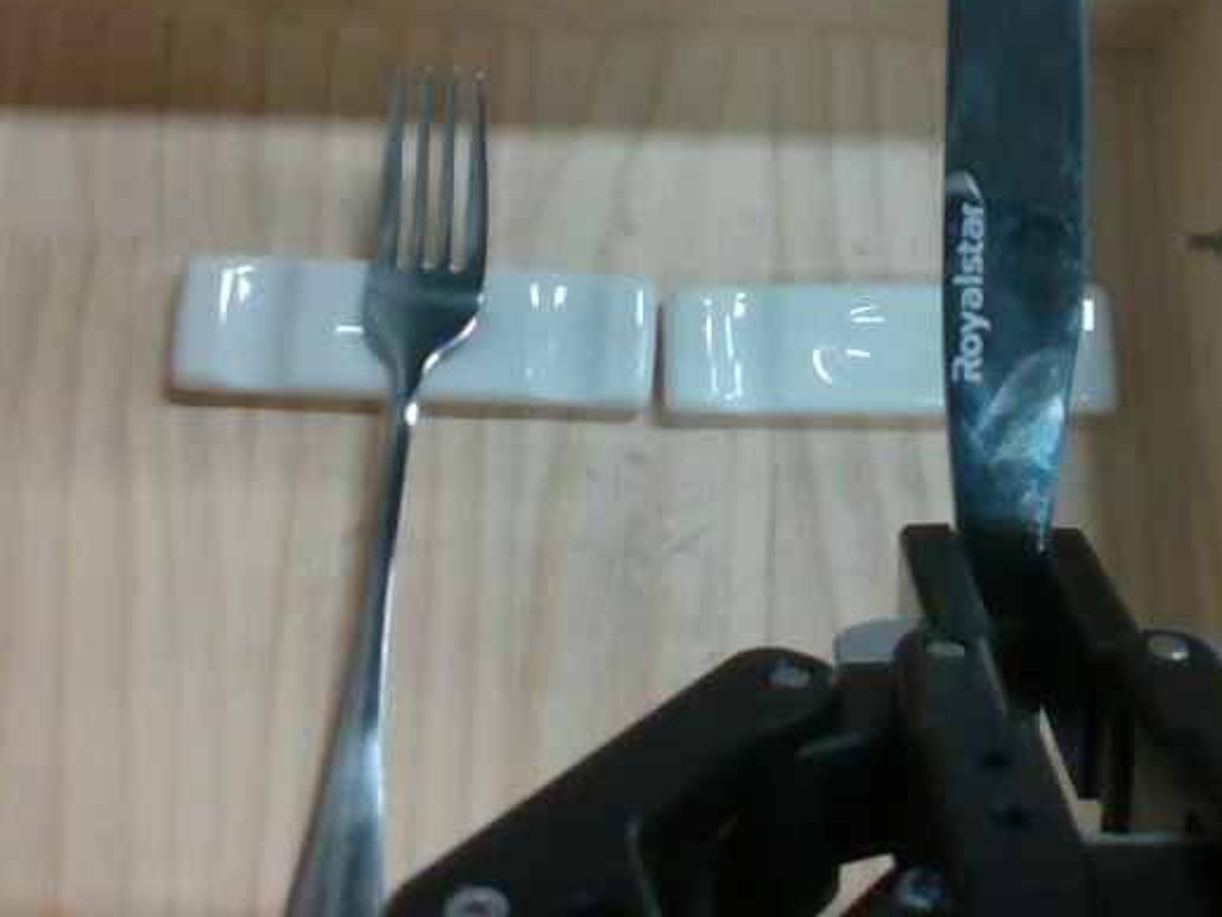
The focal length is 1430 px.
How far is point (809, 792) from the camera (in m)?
0.129
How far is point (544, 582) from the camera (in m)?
0.349
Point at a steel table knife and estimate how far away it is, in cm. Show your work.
Pixel: (1015, 209)
Edges: (946, 192), (1088, 192)
Size in pixels = 1088 - 946 = 142 px
Actual size: about 1.7 cm
Depth = focal length * actual size / size in pixels = 1430 * 1.7 / 142 = 17.1 cm
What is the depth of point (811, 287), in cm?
36.4
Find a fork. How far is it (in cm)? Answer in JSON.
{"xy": [400, 471], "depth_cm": 34.3}
